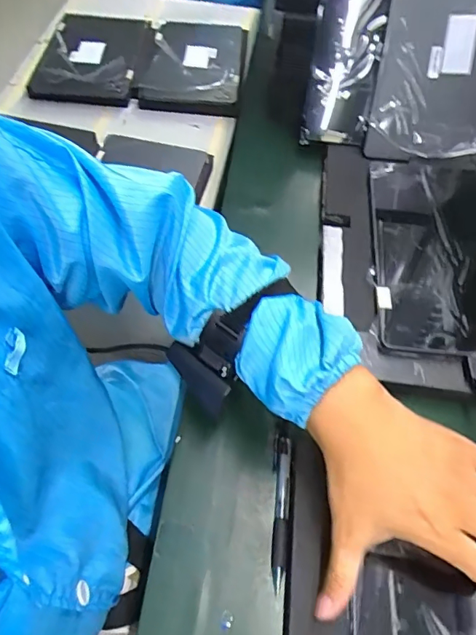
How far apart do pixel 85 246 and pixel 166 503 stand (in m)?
0.225

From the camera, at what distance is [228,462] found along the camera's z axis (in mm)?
427

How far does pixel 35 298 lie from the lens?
1.012 feet

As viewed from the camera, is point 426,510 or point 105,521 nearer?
point 426,510

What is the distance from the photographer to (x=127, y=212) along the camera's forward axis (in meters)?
0.334

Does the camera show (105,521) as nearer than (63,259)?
No

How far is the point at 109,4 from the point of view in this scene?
0.937m

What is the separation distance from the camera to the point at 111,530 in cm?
45.5

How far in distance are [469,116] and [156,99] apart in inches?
20.21

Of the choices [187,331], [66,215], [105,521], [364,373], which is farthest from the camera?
[105,521]

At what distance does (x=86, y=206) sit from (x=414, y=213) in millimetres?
632

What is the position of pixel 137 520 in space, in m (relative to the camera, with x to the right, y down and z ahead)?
(-0.116, 0.233, 0.543)

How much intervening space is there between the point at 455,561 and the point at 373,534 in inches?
2.10

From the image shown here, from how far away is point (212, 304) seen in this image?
0.367 meters

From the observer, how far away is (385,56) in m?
0.529

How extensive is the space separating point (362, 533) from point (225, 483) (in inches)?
5.21

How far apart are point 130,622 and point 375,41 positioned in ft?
2.249

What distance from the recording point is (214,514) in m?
0.401

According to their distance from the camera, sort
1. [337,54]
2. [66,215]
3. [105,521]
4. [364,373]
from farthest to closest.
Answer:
[337,54] > [105,521] > [364,373] > [66,215]

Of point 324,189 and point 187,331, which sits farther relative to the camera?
point 324,189

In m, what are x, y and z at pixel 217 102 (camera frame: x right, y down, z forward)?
(-0.034, -0.366, 0.809)

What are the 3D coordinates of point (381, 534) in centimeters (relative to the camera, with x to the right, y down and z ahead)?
(10.0, 15.0, 33.0)

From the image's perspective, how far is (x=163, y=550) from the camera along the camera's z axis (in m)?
0.385
